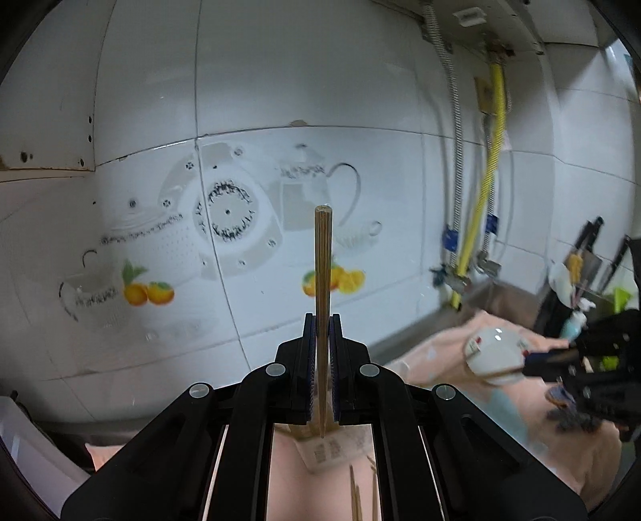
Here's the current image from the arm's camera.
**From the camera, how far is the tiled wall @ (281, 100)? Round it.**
roughly 24 cm

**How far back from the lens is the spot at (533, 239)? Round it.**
roughly 45 cm

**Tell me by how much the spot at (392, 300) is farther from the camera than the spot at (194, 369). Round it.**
roughly 13 cm

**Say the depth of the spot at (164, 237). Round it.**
roughly 22 cm

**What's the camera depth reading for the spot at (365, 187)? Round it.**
roughly 32 cm

